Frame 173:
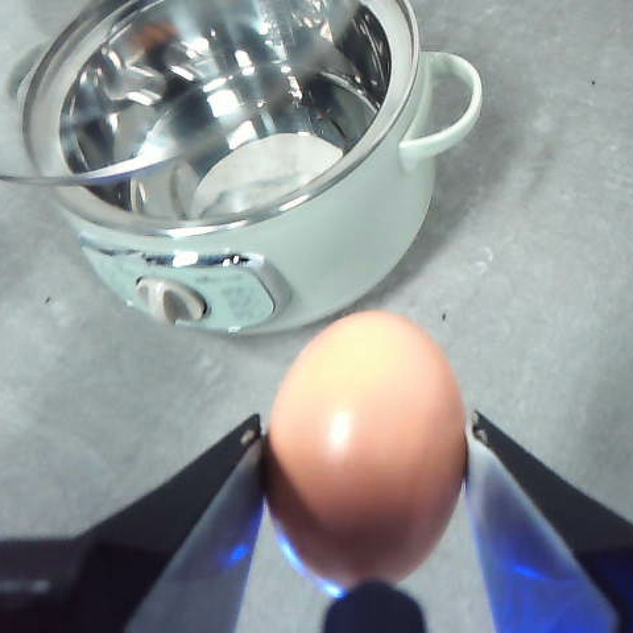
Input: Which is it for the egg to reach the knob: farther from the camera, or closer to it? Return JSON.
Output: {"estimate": "farther"}
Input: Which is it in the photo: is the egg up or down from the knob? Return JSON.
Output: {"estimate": "down"}
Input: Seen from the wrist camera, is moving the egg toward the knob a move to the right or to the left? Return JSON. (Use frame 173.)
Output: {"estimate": "left"}
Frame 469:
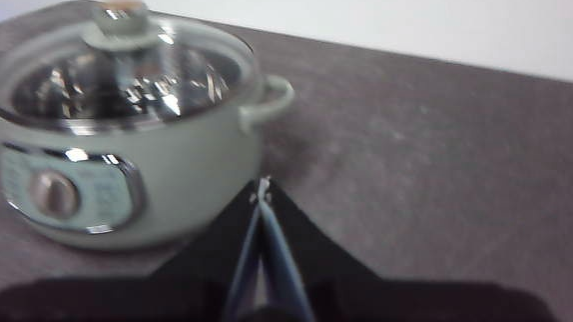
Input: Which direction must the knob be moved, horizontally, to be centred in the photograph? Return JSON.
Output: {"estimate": "right"}
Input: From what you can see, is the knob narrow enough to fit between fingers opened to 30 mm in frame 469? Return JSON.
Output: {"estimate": false}
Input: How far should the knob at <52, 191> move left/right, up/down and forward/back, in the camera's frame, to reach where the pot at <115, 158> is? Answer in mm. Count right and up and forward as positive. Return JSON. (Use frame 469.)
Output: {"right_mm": 46, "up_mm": 24, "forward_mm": -1}
